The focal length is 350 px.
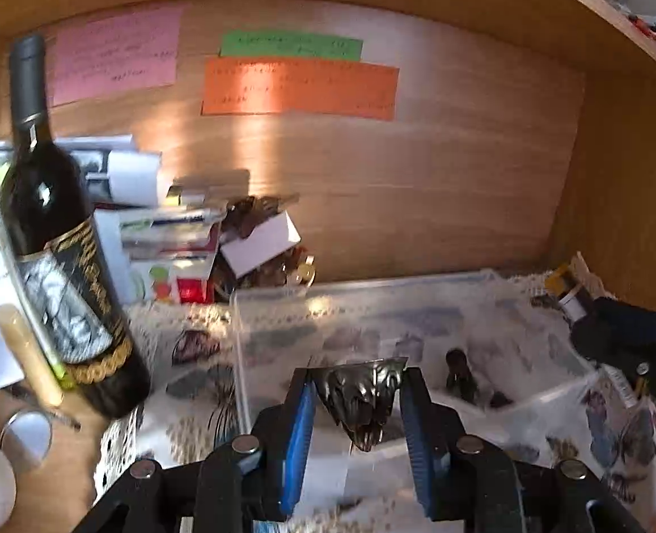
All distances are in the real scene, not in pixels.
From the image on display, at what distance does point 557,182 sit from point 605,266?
154 millimetres

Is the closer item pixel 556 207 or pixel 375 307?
pixel 375 307

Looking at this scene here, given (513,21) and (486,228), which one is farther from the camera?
(486,228)

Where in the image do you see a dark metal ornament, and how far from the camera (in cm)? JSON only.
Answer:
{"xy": [362, 398], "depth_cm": 11.5}

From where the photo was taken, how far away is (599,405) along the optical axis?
0.839 feet

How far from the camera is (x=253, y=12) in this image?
10.77 inches

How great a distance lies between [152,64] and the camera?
276 mm

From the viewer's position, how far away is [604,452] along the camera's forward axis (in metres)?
0.206

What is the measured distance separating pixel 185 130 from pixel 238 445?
335 millimetres

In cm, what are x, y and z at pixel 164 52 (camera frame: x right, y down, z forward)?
(-16.7, -21.5, 27.3)

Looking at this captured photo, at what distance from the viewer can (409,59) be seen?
1.085 feet

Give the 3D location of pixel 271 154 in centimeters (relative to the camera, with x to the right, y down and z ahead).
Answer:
(-6.1, -12.0, 35.9)

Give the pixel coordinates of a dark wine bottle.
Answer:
(58, 241)

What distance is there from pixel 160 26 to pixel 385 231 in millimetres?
361

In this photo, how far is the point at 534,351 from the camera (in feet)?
1.081

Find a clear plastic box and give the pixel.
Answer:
(301, 298)

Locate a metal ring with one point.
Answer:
(27,435)

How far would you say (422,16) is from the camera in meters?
0.301

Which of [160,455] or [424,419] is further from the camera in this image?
[160,455]

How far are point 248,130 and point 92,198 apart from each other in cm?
17.7

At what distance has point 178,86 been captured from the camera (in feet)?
0.972
